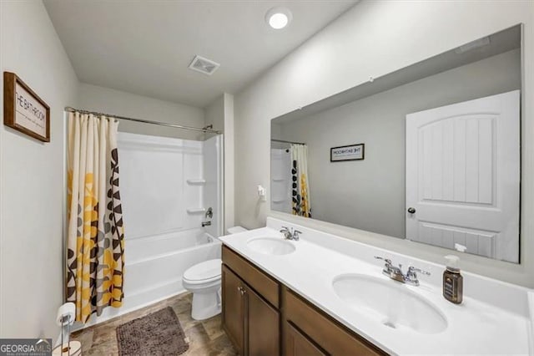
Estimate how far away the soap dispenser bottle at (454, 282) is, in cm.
79.2
